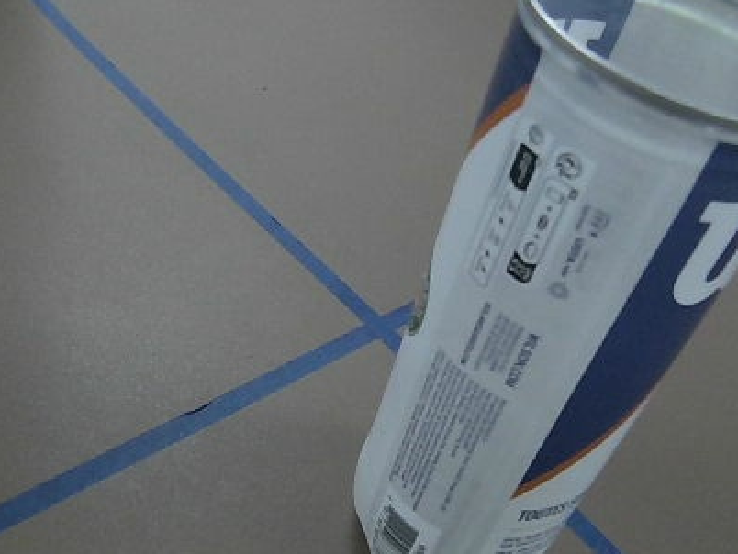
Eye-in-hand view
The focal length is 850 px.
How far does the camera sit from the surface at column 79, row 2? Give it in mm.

Approximately 550 millimeters.

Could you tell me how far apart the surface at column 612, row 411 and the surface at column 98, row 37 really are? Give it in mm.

They're about 419 millimeters apart.

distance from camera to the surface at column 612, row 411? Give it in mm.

It's roughly 220 millimeters from the lens.

